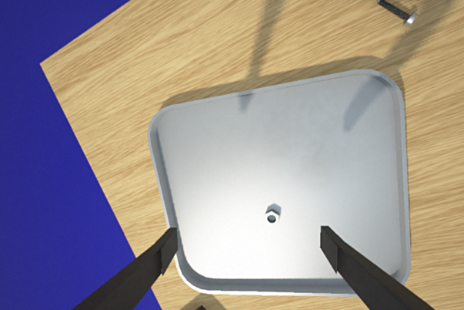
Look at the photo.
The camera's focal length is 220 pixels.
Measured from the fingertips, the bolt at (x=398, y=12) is 232 mm away.
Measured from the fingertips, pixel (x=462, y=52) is 248 mm away.
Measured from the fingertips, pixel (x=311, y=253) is 134 mm away.
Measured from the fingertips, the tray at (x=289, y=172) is 105 mm away.
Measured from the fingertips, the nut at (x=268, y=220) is 100 mm away.
